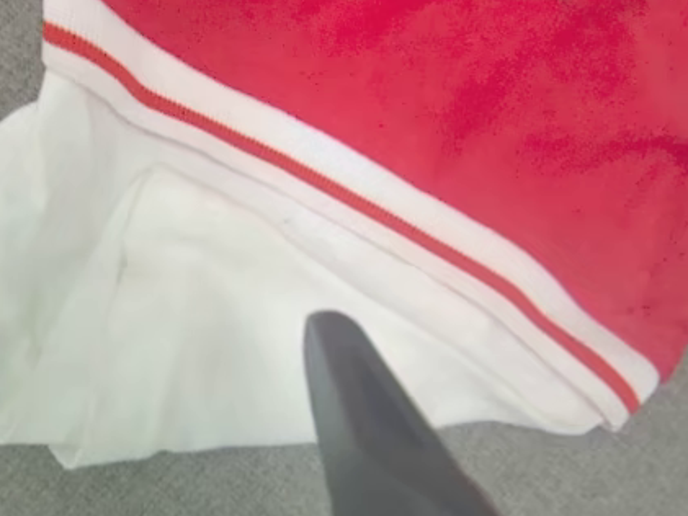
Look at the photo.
the spot at (10, 332)-to-spot at (433, 56) depth gap	41mm
the spot at (682, 253) z-depth	202mm
camera range to the spot at (674, 255)	202mm
viewer distance to the spot at (518, 317)	194mm
foreground pick, the spot at (428, 175) vs the spot at (36, 489)	the spot at (36, 489)
point-to-point distance the spot at (36, 489)–the spot at (433, 56)	133mm
distance between the spot at (674, 255) and the spot at (682, 253)	2mm
